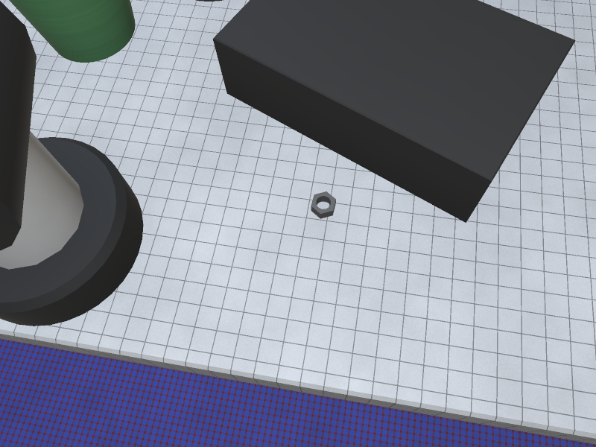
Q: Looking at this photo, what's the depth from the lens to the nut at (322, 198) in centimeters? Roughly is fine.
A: 29 cm
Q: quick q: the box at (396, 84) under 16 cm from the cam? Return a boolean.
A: False
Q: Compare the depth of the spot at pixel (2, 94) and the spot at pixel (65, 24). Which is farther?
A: The spot at pixel (65, 24)
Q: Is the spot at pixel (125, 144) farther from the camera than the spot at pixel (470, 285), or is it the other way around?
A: The spot at pixel (125, 144)
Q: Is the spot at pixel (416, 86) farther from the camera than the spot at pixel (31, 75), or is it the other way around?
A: The spot at pixel (416, 86)
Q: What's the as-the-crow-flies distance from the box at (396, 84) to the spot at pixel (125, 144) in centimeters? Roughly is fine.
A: 17 cm
